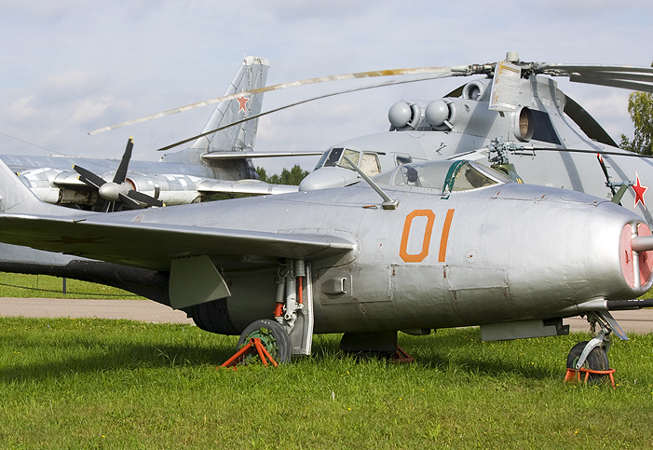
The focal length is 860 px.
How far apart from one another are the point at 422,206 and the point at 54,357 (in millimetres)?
5217

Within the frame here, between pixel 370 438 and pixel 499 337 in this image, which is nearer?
pixel 370 438

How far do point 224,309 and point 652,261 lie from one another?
4639 mm

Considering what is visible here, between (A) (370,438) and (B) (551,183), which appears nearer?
(A) (370,438)

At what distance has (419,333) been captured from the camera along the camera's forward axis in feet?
31.7

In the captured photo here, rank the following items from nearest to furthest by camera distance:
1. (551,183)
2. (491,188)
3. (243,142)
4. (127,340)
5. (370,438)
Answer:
1. (370,438)
2. (491,188)
3. (127,340)
4. (551,183)
5. (243,142)

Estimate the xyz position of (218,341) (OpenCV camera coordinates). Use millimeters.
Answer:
(-1603, 1728, 12586)

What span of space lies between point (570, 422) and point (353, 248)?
3094mm

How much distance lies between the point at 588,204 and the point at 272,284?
3504mm

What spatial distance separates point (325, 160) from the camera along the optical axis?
47.2ft

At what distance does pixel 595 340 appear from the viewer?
27.5 ft

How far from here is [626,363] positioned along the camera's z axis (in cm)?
995

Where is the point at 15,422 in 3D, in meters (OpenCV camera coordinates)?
(-2.47, 1.57, 6.62)

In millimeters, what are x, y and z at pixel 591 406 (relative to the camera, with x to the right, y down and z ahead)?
(2191, 1504, 7174)

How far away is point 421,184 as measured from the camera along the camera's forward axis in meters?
9.11

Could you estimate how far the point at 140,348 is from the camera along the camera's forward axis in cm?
1143

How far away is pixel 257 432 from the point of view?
20.7 ft

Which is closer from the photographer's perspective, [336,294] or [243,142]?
[336,294]

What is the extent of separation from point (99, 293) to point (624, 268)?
59.1 ft

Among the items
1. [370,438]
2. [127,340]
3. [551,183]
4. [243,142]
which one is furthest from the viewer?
[243,142]

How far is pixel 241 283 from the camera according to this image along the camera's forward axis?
9.82 metres

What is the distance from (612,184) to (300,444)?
1097 cm

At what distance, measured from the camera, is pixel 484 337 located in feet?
29.1
